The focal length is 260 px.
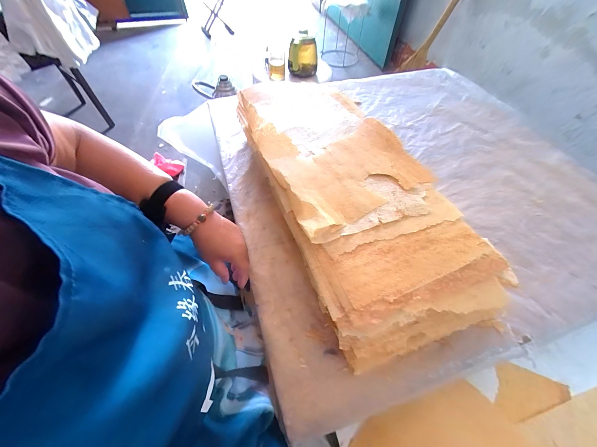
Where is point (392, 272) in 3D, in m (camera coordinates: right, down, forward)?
(0.141, 0.074, 0.384)

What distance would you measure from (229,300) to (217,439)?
0.249 meters

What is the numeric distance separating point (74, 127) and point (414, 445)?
706mm

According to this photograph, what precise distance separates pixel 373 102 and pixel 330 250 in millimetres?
725

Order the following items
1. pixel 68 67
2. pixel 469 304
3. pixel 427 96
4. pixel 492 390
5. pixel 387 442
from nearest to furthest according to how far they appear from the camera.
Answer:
1. pixel 469 304
2. pixel 387 442
3. pixel 492 390
4. pixel 427 96
5. pixel 68 67

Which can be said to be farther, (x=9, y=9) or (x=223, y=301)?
(x=9, y=9)

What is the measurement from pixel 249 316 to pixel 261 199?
0.277 metres

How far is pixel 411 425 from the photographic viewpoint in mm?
435

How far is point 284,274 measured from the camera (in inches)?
20.78

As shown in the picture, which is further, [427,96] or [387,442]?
[427,96]

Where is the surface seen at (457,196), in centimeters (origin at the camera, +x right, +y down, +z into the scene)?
(40.2, -6.9, 64.8)

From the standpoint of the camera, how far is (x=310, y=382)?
0.412 m

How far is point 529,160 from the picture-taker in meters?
0.716

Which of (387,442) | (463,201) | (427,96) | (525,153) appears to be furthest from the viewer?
(427,96)

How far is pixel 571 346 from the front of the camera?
0.549 meters

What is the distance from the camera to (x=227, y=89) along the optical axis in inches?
49.35

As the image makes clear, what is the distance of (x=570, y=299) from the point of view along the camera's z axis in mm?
499

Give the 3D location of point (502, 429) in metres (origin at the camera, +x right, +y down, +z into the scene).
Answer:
(0.321, 0.325, 0.403)

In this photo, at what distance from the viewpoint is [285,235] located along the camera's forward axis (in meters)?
0.571

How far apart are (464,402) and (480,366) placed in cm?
6.5

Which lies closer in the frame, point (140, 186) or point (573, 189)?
point (140, 186)

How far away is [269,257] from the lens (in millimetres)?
546

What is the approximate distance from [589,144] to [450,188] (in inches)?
34.42
